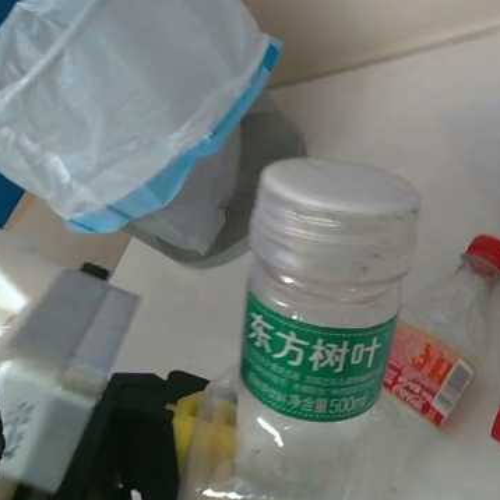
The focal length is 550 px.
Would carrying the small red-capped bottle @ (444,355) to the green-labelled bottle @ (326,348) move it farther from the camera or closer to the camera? closer
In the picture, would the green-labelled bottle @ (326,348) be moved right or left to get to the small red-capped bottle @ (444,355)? right
